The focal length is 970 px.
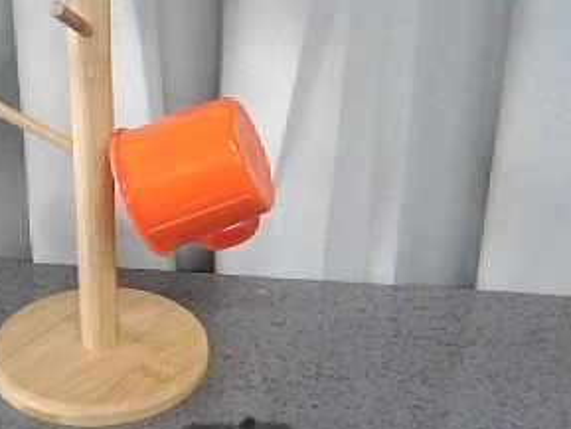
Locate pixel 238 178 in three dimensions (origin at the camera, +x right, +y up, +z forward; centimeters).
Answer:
(-2.5, 1.8, 50.2)

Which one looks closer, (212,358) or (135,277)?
(212,358)

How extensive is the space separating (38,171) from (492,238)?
1.036ft

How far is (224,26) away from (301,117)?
0.075 metres

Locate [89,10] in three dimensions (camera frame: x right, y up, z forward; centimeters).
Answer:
(-9.7, 10.1, 48.3)

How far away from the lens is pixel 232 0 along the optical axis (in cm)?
60.9

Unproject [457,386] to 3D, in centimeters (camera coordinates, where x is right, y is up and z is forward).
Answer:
(10.3, -10.3, 58.5)

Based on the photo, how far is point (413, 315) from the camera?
2.135 ft

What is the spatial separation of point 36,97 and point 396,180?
0.811ft

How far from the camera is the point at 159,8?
2.021 ft

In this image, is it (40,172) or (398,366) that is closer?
(398,366)

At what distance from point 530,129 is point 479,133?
0.041 meters

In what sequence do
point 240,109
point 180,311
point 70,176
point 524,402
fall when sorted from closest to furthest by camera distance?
point 240,109 → point 524,402 → point 180,311 → point 70,176

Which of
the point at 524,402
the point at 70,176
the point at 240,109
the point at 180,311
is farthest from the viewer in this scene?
the point at 70,176

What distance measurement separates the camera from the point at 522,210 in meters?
0.660

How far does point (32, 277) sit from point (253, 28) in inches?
9.03

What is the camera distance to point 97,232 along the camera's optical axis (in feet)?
1.777

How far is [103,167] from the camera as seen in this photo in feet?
1.725

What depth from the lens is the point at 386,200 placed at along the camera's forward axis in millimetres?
666

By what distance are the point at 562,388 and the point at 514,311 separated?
3.32 inches

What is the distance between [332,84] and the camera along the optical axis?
61.5cm

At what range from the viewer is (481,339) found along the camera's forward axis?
2.073 ft

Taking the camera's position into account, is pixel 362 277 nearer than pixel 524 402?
No
